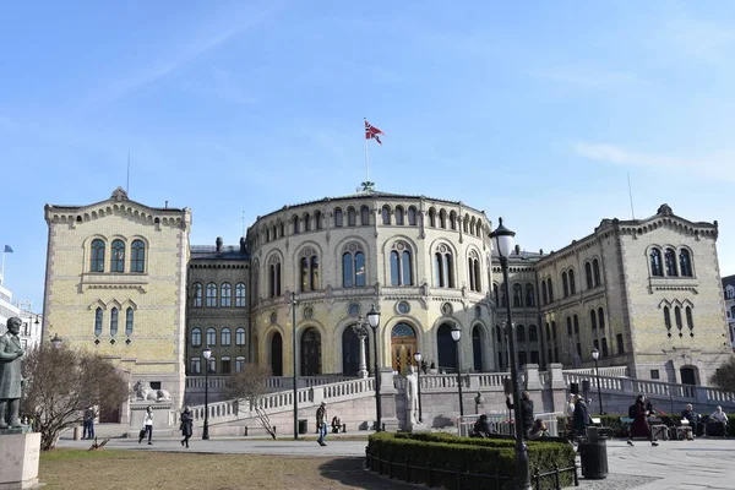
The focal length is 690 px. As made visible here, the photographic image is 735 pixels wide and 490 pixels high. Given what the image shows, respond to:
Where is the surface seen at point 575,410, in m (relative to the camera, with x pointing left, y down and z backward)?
(-6.23, 4.98, -20.62)

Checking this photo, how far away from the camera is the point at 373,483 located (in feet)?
50.6

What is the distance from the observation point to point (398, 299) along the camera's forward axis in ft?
174

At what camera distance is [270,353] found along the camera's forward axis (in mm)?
56406

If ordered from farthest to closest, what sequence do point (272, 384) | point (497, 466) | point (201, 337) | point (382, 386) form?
point (201, 337) → point (272, 384) → point (382, 386) → point (497, 466)

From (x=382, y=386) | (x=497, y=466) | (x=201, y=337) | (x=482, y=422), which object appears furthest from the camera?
(x=201, y=337)

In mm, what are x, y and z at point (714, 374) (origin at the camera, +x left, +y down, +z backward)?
(-24430, 9091, -48375)

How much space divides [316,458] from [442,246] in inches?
1438

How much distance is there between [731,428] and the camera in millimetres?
27266

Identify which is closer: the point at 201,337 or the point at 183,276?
the point at 183,276

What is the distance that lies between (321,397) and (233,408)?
466 cm

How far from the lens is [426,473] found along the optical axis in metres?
14.8

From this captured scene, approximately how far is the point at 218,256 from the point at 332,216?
15304 millimetres

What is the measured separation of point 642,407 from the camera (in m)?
23.5

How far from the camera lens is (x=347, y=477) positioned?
16328 millimetres

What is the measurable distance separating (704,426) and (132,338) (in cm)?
3613

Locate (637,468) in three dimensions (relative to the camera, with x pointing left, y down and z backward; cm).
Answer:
(-650, 538, -1655)

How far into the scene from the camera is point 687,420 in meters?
26.1

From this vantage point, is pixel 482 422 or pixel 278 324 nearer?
pixel 482 422

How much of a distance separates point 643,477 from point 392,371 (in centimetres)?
2297

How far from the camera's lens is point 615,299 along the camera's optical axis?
182 ft

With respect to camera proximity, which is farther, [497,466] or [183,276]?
[183,276]

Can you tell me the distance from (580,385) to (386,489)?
2711 centimetres
